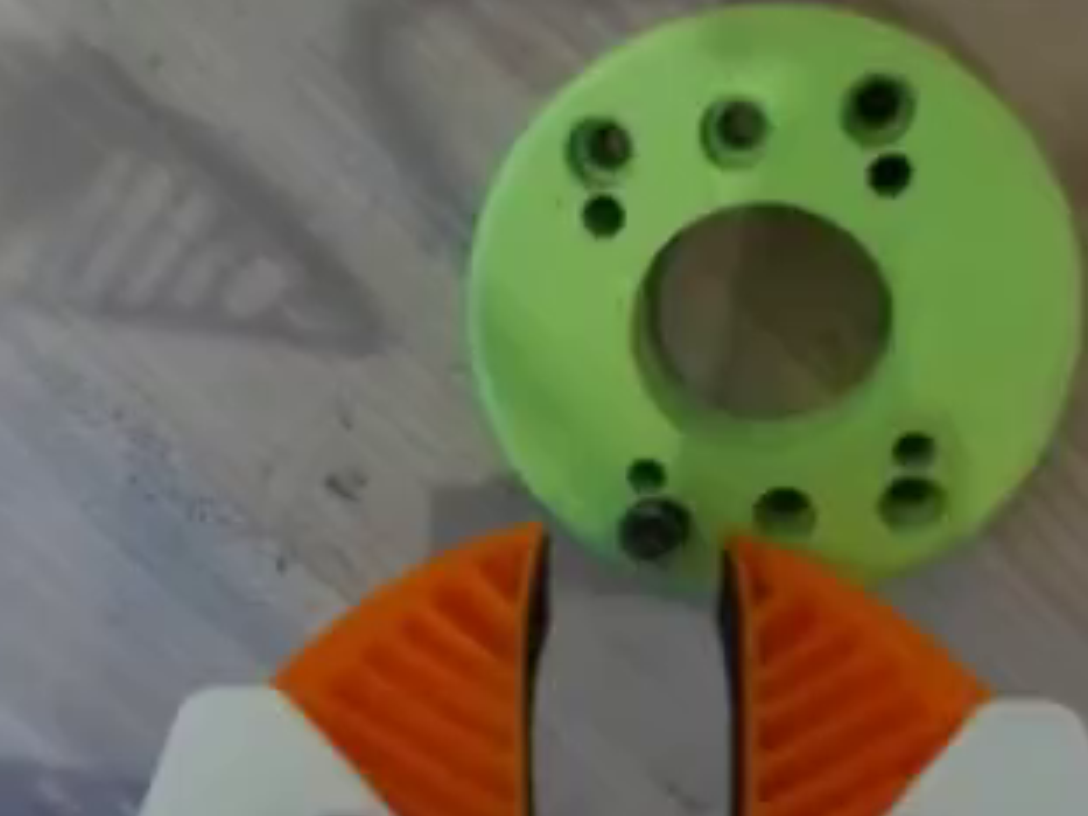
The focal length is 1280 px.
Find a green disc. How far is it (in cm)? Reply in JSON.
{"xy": [876, 145], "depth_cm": 17.1}
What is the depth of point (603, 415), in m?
0.201
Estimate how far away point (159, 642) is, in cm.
24.7
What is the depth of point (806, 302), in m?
0.202
